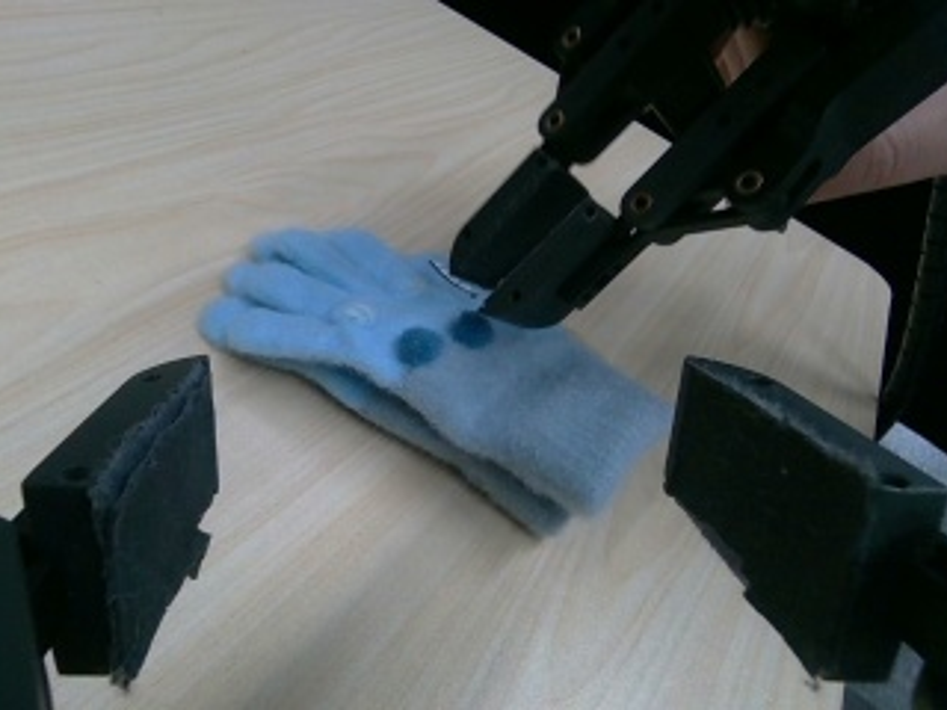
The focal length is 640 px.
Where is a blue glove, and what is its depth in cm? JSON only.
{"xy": [341, 306], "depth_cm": 19.0}
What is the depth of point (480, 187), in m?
0.316
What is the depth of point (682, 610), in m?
0.179
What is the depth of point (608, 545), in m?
0.187
